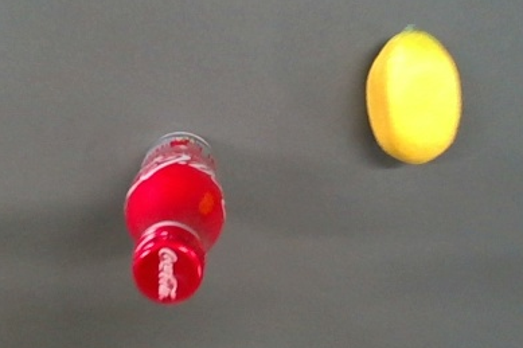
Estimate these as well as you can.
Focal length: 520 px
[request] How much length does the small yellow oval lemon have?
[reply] 8.3 centimetres.
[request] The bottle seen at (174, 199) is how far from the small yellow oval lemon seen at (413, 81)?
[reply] 18.7 centimetres.
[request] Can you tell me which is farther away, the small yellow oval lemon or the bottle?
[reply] The small yellow oval lemon.
